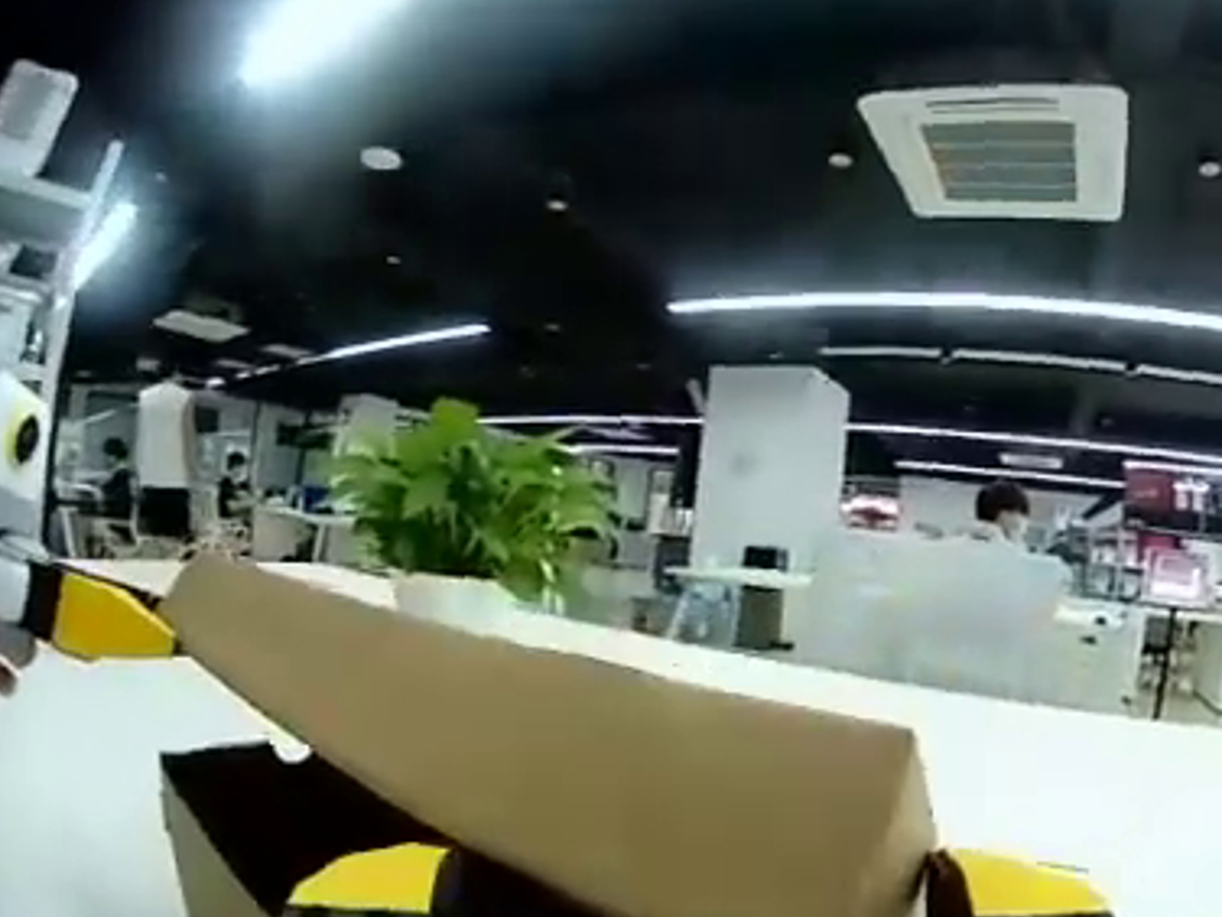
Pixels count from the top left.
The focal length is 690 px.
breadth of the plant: 7 inches
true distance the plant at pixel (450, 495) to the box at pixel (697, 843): 28 inches
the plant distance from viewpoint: 28 inches
